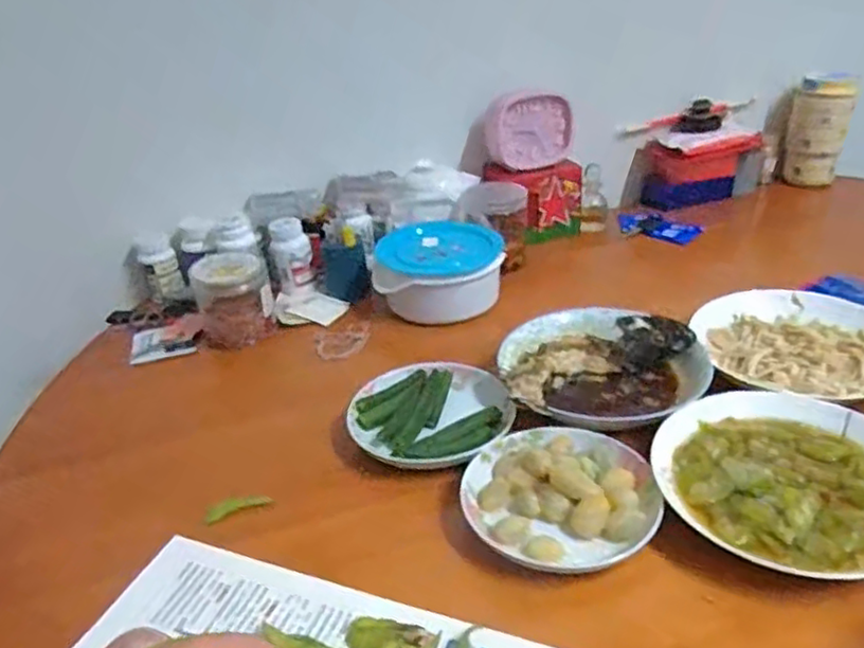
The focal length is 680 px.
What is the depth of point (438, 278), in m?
0.808
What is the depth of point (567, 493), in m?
0.525
